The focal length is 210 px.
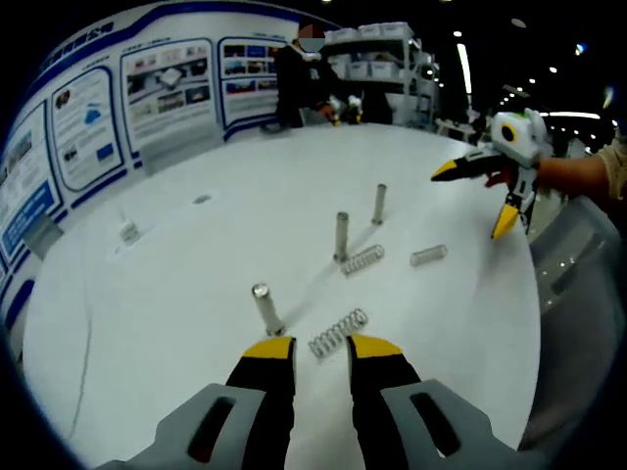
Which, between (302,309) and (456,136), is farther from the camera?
(456,136)

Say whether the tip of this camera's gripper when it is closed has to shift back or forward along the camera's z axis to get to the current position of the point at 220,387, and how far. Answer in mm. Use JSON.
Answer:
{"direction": "back", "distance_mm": 60}

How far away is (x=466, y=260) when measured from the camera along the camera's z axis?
0.22m

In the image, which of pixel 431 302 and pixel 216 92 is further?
pixel 216 92

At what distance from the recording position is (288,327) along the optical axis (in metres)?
0.17

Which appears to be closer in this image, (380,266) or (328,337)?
(328,337)

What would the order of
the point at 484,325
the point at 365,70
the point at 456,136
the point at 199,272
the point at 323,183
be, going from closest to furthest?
the point at 484,325
the point at 199,272
the point at 323,183
the point at 365,70
the point at 456,136

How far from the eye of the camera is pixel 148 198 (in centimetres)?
44.3

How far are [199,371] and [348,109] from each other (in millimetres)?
1627

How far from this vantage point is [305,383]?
0.13 meters

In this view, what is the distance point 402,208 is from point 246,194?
11.41 inches

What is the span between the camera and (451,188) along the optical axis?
40.0 centimetres

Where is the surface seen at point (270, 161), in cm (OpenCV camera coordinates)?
(-13.4, -23.1, 57.0)

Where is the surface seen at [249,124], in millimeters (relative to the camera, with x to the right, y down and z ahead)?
(-760, -1298, 2004)

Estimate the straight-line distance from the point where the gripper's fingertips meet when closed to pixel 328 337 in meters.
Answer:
0.05

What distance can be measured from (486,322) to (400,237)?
15.7 cm

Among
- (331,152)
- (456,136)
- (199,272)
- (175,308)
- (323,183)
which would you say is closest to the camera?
(175,308)

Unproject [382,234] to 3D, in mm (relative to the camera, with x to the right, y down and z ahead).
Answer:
(88, -7, 268)

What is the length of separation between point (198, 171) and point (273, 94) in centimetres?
212.3

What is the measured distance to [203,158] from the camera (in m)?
0.74

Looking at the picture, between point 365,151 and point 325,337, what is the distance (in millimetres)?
632

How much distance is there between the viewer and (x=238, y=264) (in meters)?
0.23

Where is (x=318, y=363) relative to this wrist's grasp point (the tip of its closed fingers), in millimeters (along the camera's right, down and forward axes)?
(-2, 37, 25)

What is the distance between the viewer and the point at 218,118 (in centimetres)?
170.2

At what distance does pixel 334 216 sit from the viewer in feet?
1.01

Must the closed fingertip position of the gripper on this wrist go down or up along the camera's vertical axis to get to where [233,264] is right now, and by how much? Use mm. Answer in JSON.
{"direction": "up", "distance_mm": 29}

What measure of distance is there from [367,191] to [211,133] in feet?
2.89
